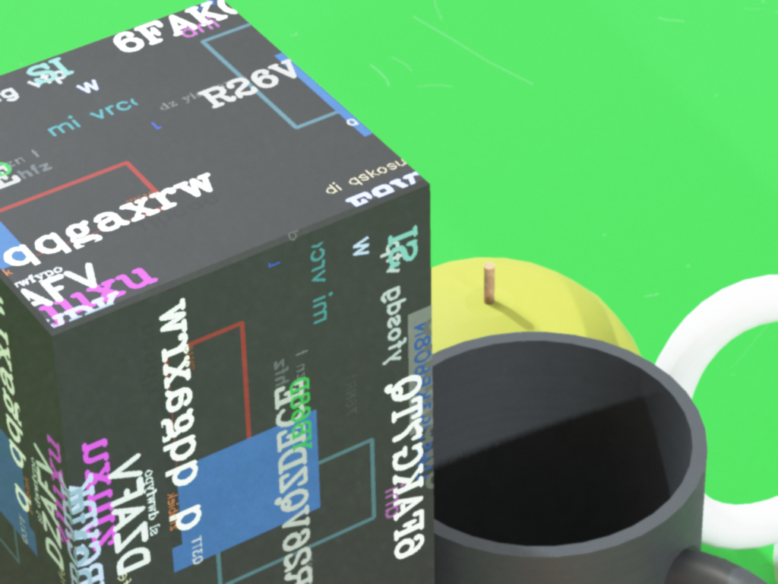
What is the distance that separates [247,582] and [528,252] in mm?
270

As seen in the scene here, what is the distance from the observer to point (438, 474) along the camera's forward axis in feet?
2.070

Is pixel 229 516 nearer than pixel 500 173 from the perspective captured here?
Yes

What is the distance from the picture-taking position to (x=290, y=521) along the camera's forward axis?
1.753ft

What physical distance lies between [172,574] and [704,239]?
0.998 ft

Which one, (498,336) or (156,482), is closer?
(156,482)

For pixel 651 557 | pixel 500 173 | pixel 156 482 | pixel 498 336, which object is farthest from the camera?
pixel 500 173

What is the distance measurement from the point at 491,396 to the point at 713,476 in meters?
0.115

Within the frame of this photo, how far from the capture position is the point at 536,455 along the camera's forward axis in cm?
63.7

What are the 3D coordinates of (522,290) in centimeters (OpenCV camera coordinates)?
(3.0, 0.0, 66.8)

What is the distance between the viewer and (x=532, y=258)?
0.790 m

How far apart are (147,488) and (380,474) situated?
51mm

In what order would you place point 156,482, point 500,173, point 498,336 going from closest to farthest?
point 156,482 → point 498,336 → point 500,173

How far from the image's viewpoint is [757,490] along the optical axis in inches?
28.25

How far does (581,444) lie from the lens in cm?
63.2

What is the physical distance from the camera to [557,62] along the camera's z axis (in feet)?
2.828

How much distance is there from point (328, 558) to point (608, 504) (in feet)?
0.359

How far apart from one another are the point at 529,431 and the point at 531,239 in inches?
6.71

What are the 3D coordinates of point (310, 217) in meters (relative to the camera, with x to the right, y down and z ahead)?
(-0.013, -0.013, 0.500)

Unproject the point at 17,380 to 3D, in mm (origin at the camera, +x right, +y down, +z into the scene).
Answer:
(-63, 15, 502)

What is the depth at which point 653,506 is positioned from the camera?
0.627 metres

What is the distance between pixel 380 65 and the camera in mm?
863

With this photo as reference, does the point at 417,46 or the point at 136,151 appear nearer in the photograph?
the point at 136,151
